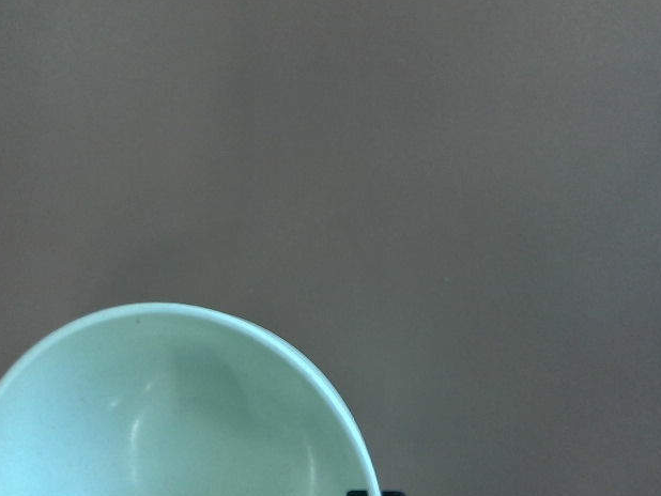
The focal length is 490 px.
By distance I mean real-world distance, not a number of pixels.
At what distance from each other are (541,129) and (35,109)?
267 millimetres

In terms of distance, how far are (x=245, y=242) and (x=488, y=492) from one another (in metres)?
0.154

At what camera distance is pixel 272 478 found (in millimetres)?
201

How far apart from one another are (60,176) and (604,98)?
0.887 ft

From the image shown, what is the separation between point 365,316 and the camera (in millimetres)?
219

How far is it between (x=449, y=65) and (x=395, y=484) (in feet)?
0.613

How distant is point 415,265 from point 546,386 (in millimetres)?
73

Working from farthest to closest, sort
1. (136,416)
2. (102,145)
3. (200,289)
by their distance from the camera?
(102,145), (200,289), (136,416)

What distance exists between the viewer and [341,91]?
0.749 feet

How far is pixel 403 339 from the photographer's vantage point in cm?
21.5

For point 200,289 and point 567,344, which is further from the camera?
point 200,289

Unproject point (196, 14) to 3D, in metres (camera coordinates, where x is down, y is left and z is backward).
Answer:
(-0.119, 0.069, -0.252)

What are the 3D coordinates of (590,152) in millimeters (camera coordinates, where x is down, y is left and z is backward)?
(-40, -109, -206)

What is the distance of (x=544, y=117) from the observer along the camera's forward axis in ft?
0.691

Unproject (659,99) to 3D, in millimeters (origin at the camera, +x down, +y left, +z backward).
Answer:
(-61, -135, -202)

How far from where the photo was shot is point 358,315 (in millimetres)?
220

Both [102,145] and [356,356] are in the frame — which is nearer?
[356,356]

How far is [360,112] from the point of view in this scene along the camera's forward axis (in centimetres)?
22.5

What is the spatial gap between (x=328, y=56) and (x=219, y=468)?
0.188m

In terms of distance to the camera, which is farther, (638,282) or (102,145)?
(102,145)

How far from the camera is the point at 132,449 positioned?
200 mm

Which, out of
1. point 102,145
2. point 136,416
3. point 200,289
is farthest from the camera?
point 102,145

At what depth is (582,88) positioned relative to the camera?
208 millimetres
